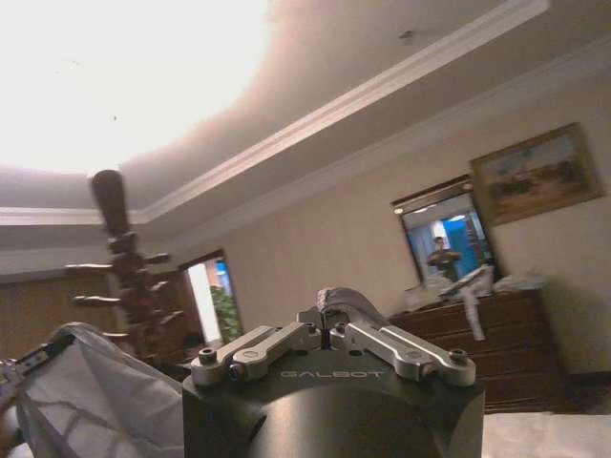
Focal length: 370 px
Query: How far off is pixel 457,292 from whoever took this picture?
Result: 305 cm.
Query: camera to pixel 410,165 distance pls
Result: 365 cm.
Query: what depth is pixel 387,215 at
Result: 380 cm.
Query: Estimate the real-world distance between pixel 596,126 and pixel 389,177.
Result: 169 cm.
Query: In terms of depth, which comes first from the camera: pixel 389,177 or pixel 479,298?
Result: Pixel 479,298.
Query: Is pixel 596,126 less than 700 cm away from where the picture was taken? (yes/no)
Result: Yes.
